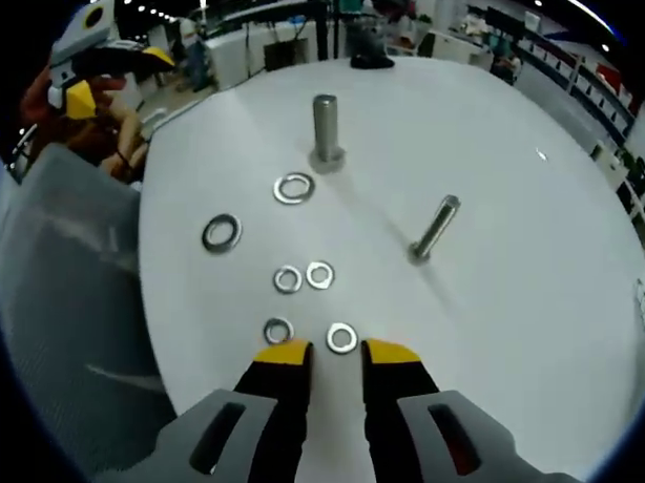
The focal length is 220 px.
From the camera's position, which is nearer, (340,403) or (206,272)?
(340,403)

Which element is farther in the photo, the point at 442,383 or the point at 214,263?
the point at 214,263

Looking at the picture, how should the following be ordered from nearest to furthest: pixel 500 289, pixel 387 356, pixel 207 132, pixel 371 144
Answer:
pixel 387 356 < pixel 500 289 < pixel 371 144 < pixel 207 132

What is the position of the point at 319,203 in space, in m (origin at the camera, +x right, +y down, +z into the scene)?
(-0.002, -0.030, 0.175)

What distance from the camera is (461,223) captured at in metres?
0.160

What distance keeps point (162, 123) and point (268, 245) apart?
0.388 meters

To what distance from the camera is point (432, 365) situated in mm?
110

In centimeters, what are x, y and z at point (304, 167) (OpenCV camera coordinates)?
(-1.7, -6.9, 19.8)

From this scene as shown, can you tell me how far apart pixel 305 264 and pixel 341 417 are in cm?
10.3

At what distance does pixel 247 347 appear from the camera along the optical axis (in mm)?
123

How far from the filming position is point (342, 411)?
0.331 ft

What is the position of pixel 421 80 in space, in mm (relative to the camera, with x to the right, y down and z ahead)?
(204, -338, 340)

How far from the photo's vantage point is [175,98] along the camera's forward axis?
8.365ft

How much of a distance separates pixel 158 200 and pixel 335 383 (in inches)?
9.63

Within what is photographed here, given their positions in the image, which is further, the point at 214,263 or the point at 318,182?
the point at 318,182

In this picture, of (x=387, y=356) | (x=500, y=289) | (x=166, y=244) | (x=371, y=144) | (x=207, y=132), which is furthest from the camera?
(x=207, y=132)

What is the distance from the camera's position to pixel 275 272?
14.7cm

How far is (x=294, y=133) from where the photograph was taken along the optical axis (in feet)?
0.752

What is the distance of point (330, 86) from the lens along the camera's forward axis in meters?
0.303

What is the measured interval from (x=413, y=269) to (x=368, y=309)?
42mm

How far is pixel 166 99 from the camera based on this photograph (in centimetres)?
266.0

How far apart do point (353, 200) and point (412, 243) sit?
5.8 cm

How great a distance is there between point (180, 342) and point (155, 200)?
6.40 inches
